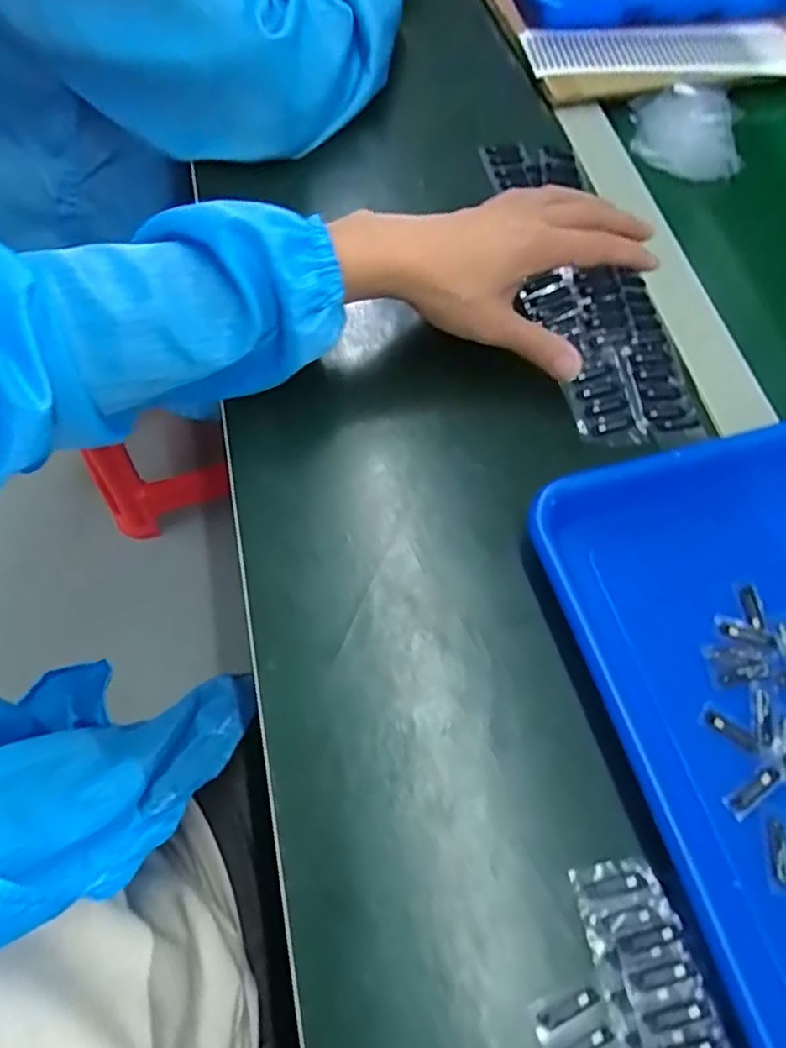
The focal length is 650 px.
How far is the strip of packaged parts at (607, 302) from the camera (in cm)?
45.6
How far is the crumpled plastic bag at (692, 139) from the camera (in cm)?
53.5
